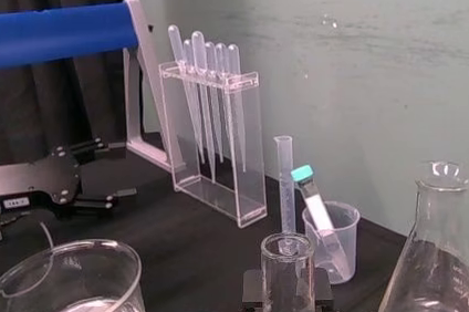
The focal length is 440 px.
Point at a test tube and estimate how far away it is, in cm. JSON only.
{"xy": [289, 272], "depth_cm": 14.3}
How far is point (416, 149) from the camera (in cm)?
77.3
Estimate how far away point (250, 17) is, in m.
1.054
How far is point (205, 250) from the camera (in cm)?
51.3
